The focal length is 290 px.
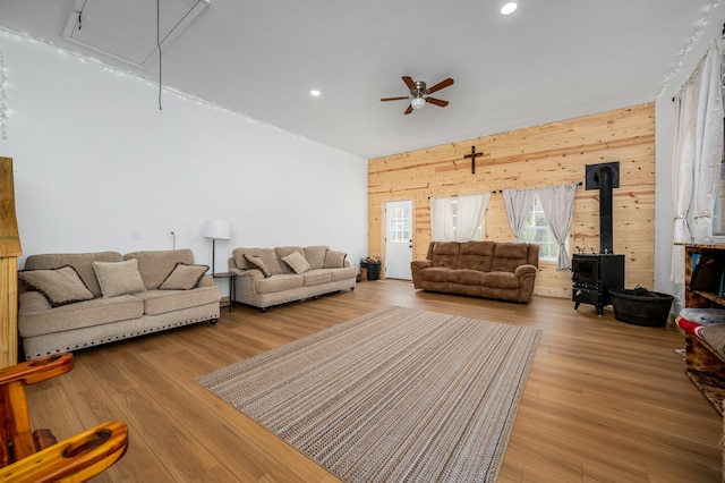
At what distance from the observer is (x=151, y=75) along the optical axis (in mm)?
3756

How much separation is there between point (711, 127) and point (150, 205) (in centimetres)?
631

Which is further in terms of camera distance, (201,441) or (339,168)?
(339,168)

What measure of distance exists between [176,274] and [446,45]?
4.12 metres

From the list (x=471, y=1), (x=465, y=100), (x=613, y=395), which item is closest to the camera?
(x=613, y=395)

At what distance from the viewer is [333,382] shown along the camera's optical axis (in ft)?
7.29

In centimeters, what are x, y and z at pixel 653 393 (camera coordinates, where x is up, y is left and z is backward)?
(-109, -207, -207)

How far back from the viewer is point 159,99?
12.8 feet

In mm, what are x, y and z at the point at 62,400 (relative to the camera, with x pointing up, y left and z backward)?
(-1083, 2038, -1971)

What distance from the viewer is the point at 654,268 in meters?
4.41

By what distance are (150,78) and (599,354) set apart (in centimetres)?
611

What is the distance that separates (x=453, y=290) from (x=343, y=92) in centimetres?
380

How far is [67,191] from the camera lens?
3.29m

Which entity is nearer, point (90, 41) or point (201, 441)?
point (201, 441)

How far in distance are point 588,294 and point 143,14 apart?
243 inches

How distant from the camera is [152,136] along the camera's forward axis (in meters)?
3.94

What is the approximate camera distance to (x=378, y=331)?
11.0 feet

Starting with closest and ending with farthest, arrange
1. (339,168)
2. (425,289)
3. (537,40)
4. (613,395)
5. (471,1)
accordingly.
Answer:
(613,395), (471,1), (537,40), (425,289), (339,168)

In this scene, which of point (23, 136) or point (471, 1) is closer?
point (471, 1)

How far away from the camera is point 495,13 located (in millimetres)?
2625

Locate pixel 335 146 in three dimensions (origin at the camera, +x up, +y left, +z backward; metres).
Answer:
(2.19, 0.62, -6.72)

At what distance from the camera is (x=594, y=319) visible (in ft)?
12.8

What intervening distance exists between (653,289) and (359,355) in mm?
4756
